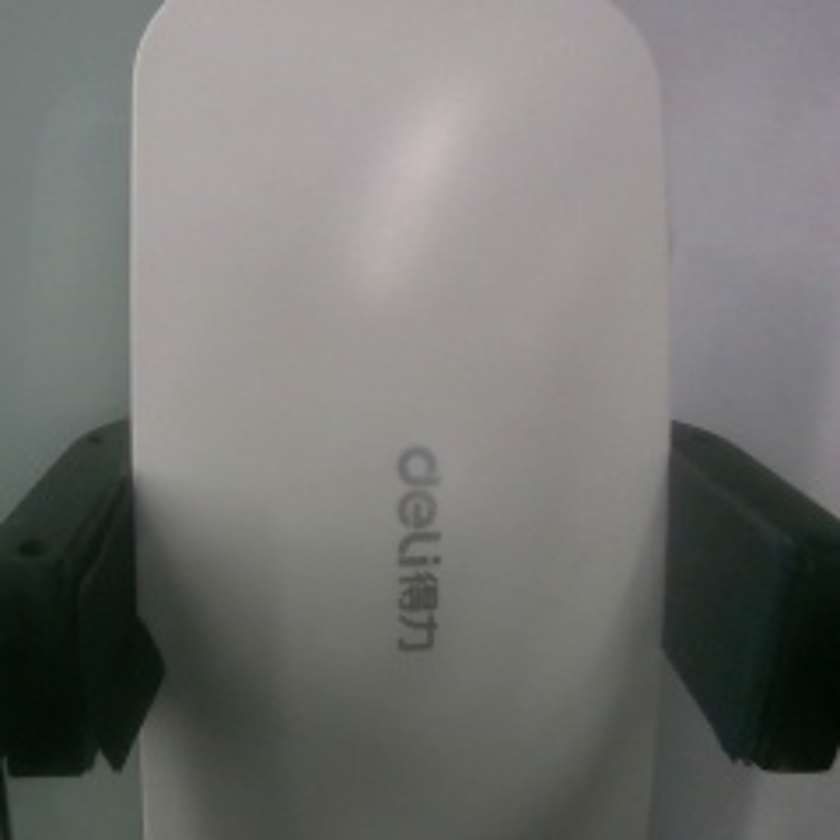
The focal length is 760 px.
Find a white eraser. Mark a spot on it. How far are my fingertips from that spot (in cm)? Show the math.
Where the fingertips would meet: pixel (383, 470), depth ≈ 11.4 cm
White eraser: pixel (400, 351), depth ≈ 8.4 cm
Ahead = object depth − fingertip depth = 8.4 − 11.4 = -3.0 cm
Right of the fingertips ≈ -0.1 cm
Down from the fingertips ≈ -1.5 cm
Distance = √(ahead² + right² + down²) = √((-3.0)² + (-0.1)² + (-1.5)²) = 3.4 cm
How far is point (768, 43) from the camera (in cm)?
20.5
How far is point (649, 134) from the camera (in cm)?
8.8
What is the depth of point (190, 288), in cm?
8.4
